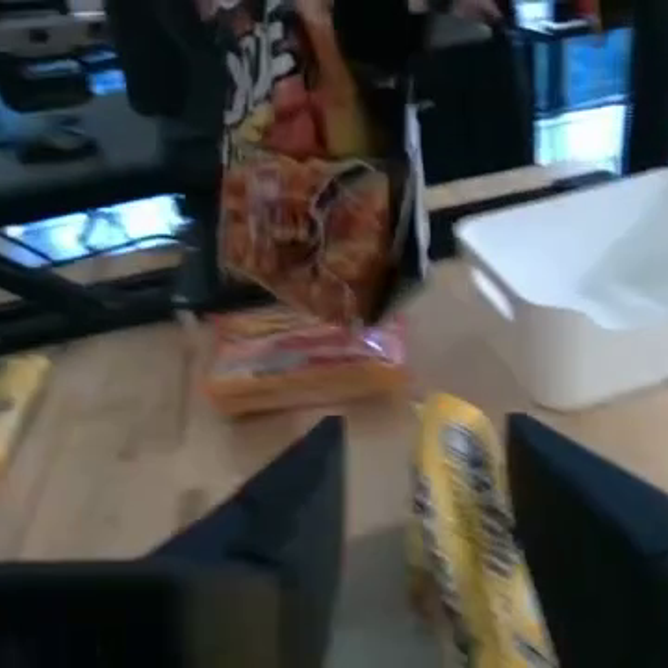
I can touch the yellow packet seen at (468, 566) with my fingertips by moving 0.015 metres to the right, 0.065 metres down and 0.039 metres forward.
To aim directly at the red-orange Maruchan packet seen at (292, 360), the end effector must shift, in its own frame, down.
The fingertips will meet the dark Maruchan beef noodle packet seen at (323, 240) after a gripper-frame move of 0.024 metres to the left, 0.026 metres up and 0.050 metres forward.
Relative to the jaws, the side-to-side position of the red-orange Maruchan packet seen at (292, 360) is 0.067 metres to the left.
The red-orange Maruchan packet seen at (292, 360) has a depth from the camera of 0.389 metres.
